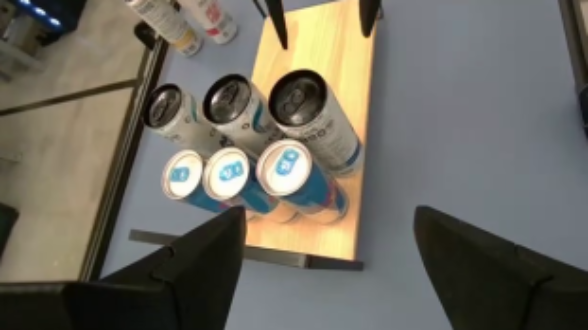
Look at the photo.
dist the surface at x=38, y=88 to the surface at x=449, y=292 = 12 feet
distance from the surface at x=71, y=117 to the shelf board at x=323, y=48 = 8 feet
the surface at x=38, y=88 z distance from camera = 9 feet
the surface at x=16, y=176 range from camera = 8 feet
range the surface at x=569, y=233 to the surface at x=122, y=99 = 8 feet
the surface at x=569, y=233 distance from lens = 1 foot
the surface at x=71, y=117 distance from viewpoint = 8 feet
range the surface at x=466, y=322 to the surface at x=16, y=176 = 10 feet
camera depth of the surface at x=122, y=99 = 7 feet
